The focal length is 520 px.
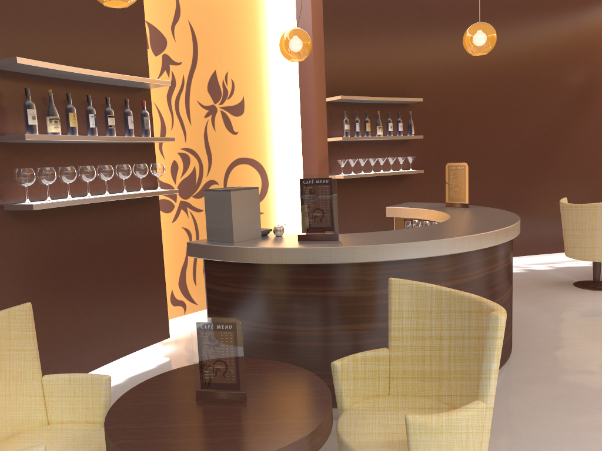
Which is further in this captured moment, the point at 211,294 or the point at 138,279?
the point at 138,279

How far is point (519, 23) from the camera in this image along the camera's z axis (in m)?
6.99

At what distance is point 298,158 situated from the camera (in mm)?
6675

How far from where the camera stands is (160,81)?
409 cm

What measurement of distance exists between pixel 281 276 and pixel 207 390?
3.79 ft

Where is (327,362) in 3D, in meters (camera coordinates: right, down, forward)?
(0.16, 0.83, 3.16)

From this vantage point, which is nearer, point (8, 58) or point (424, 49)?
point (8, 58)

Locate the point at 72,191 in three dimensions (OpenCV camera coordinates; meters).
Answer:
(-1.63, -0.25, 3.73)

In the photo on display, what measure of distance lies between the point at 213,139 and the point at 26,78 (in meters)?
2.49

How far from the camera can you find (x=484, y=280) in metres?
3.41

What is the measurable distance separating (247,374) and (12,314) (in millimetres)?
1085

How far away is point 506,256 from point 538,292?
8.50ft

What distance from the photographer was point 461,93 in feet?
22.5

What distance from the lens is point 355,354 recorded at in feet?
8.17

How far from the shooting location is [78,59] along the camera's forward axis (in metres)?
3.75

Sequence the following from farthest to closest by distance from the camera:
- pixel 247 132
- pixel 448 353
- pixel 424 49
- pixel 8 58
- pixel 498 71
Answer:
pixel 498 71 → pixel 424 49 → pixel 247 132 → pixel 8 58 → pixel 448 353

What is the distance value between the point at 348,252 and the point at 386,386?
2.63 ft

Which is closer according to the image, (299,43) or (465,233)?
(465,233)

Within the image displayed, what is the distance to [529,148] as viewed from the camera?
7.25m

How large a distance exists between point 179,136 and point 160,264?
5.19ft

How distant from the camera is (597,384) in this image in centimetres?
355

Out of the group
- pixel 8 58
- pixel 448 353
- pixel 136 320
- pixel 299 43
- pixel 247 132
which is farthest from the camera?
pixel 247 132

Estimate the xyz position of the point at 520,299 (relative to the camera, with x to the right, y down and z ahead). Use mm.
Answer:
(2371, 803, 5629)
